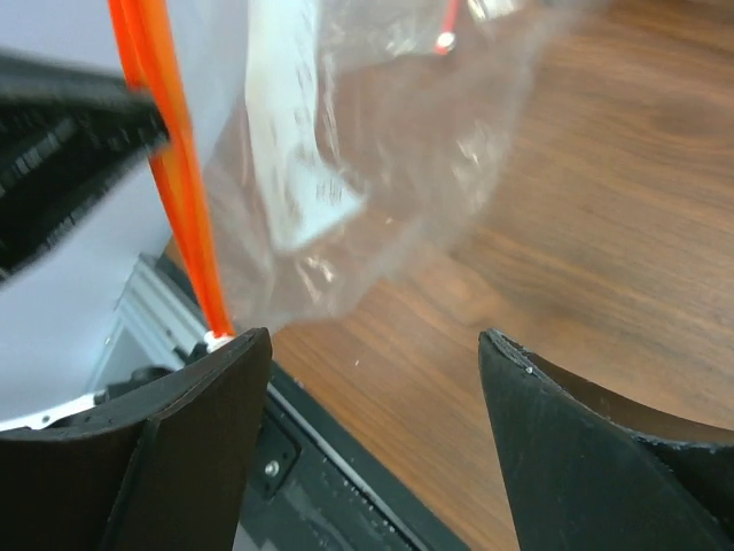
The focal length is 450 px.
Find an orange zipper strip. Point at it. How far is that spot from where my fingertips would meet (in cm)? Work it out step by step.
Where the fingertips would meet: at (371, 337), depth ≈ 14.9 cm
Orange zipper strip: at (141, 23), depth ≈ 14.1 cm
Forward = object depth − fingertip depth = 14.1 − 14.9 = -0.8 cm
Right of the fingertips ≈ -7.3 cm
Down from the fingertips ≈ -10.0 cm
Total distance = √(forward² + right² + down²) = √((-0.8)² + (-7.3)² + (-10.0)²) = 12.4 cm
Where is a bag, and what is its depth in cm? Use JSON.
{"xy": [340, 129], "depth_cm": 49.9}
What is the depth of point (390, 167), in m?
0.456
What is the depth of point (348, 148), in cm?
48.9
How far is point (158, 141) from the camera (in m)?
0.161
